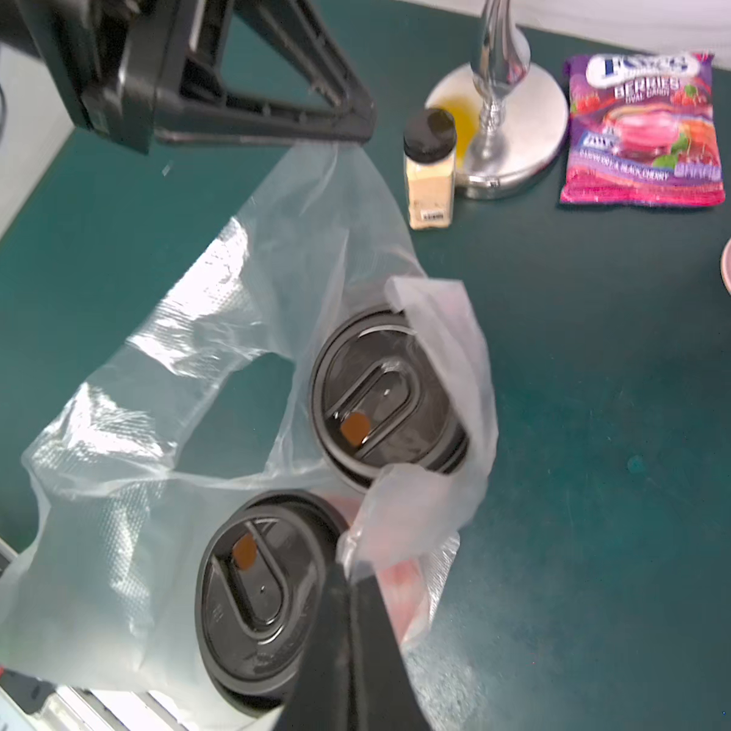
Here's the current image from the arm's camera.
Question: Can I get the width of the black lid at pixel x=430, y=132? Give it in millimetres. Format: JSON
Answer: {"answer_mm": 42}

